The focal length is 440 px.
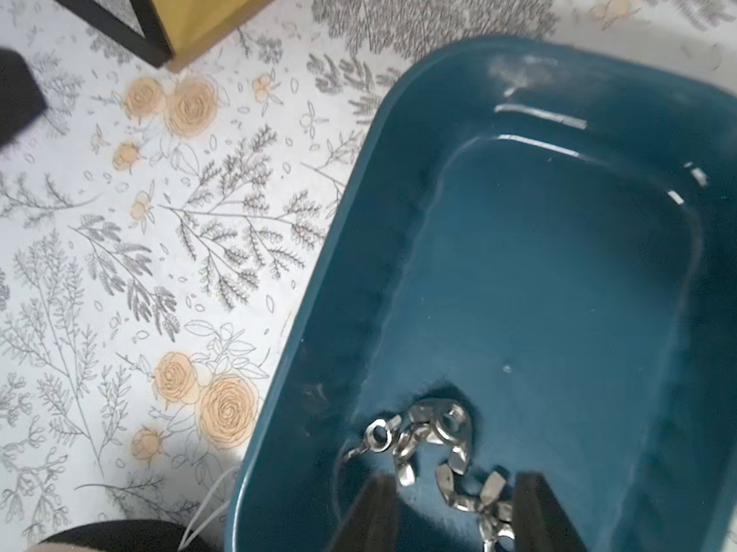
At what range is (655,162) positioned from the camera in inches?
7.25

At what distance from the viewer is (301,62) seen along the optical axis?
28.0 cm

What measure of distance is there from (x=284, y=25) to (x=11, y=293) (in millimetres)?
248

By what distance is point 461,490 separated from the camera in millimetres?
217

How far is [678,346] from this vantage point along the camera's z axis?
17.9 centimetres

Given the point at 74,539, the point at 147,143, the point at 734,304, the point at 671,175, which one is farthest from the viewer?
the point at 147,143

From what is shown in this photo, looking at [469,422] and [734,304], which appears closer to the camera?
[734,304]

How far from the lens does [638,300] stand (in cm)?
18.8

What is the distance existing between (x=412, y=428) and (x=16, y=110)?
0.182 meters

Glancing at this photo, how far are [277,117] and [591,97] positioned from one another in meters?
0.188

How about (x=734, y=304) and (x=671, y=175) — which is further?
(x=671, y=175)

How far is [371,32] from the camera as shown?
263 millimetres

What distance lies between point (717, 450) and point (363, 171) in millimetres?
160

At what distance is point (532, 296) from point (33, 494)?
1.061 feet

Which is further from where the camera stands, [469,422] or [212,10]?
[212,10]

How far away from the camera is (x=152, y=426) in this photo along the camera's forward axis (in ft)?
0.966

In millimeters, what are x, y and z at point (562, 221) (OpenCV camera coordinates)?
(98, -25, 206)

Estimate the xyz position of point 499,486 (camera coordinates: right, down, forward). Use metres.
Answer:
(0.063, 0.093, 0.207)

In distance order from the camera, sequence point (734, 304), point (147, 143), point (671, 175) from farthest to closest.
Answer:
point (147, 143) → point (671, 175) → point (734, 304)

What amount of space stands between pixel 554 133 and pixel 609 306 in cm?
8.5

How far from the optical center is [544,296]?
207 millimetres

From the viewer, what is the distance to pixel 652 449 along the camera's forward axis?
178mm

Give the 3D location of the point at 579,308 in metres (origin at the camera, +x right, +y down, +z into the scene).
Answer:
(0.103, 0.015, 0.199)
